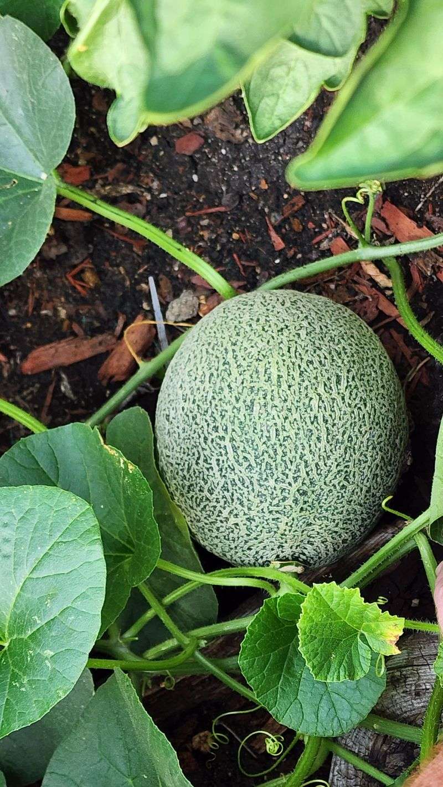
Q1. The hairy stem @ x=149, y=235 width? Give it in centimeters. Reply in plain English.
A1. The estimated width of the hairy stem @ x=149, y=235 is 0.7 cm.

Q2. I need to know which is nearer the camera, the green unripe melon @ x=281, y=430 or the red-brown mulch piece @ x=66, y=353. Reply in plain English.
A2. Between the green unripe melon @ x=281, y=430 and the red-brown mulch piece @ x=66, y=353, the lens is nearest to the green unripe melon.

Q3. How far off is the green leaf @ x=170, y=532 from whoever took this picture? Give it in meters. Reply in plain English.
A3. The distance between the lens and the green leaf @ x=170, y=532 is 0.601 m.

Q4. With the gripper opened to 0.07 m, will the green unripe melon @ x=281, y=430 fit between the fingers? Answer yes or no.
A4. No.

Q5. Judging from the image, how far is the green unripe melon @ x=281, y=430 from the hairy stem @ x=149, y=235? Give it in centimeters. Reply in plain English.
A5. Straight-line distance, the green unripe melon @ x=281, y=430 to the hairy stem @ x=149, y=235: 15.6 cm.

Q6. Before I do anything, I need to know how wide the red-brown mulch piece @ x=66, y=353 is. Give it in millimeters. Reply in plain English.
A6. The red-brown mulch piece @ x=66, y=353 has a width of 17 mm.

